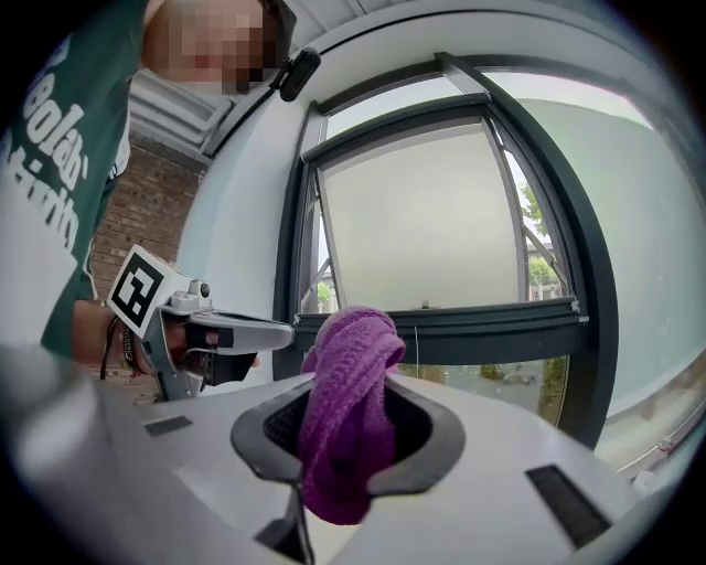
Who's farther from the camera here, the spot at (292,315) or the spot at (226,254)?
spot at (292,315)
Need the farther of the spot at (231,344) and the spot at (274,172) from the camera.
spot at (274,172)
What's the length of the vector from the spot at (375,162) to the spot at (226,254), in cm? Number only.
66.2
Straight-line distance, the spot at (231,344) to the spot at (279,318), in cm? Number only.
41.7
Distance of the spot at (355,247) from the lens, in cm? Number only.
65.8
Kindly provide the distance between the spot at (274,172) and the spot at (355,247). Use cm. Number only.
44.9
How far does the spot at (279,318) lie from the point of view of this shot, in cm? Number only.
52.1
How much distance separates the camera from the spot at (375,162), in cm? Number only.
60.9
